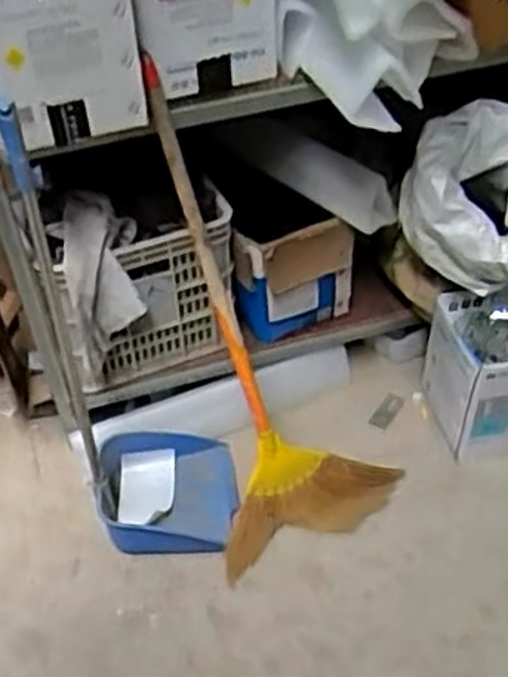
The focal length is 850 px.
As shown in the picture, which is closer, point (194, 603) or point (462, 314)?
point (194, 603)

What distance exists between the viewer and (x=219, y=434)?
1.73m

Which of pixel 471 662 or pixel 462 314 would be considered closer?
pixel 471 662

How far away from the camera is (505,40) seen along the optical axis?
1.53 m

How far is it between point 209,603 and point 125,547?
19.1cm

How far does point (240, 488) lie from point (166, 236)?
544 millimetres

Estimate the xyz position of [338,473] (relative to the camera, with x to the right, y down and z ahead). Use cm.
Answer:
(16.5, 26.7, 162.6)

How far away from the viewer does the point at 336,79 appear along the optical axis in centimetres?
134.2

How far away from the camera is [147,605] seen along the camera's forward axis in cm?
144.7

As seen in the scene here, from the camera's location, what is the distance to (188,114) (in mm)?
1418

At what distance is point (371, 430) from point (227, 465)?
316 mm

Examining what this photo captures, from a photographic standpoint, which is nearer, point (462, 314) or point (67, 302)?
point (67, 302)

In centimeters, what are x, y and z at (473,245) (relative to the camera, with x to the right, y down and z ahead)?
(38.8, -15.4, 154.1)

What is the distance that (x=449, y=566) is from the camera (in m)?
1.50

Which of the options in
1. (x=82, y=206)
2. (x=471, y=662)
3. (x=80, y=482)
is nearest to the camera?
(x=471, y=662)

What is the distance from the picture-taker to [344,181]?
5.426ft

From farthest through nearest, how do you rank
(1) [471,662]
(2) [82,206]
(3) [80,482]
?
(3) [80,482] > (2) [82,206] > (1) [471,662]

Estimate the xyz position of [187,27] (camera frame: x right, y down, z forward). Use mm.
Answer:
(-93, -425, 1297)

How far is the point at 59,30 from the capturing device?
1196 mm

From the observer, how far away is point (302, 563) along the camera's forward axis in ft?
4.98

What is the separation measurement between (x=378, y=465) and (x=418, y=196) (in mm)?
510

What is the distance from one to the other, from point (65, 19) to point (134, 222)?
0.41 m

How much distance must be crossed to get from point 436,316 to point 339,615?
648 millimetres
